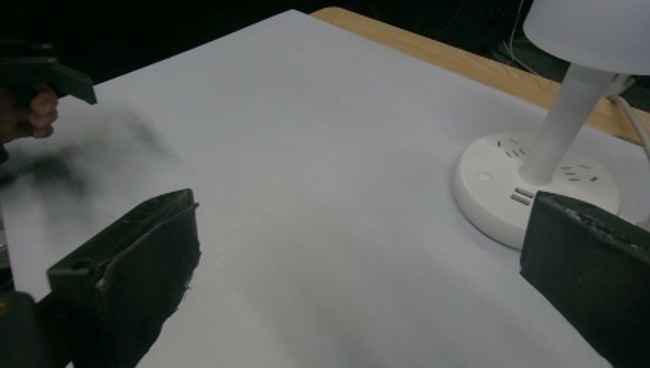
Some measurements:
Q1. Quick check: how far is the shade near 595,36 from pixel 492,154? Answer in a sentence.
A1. Going straight from the shade near 595,36 to pixel 492,154 covers 5.4 inches.

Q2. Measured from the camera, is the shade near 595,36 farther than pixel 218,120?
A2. No

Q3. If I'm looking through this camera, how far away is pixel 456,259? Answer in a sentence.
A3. Seen from the camera, pixel 456,259 lies at a depth of 10.0 inches.

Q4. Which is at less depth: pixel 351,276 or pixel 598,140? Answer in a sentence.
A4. Between pixel 351,276 and pixel 598,140, the one more in the foreground is pixel 351,276.

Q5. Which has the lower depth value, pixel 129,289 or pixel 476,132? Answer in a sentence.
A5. Measured from the camera, the closer of pixel 129,289 and pixel 476,132 is pixel 129,289.

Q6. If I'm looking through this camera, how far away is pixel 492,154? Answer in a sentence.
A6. Pixel 492,154 appears at a camera distance of 11.2 inches.

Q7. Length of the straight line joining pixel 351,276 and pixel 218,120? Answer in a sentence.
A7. The distance from pixel 351,276 to pixel 218,120 is 10.1 inches.

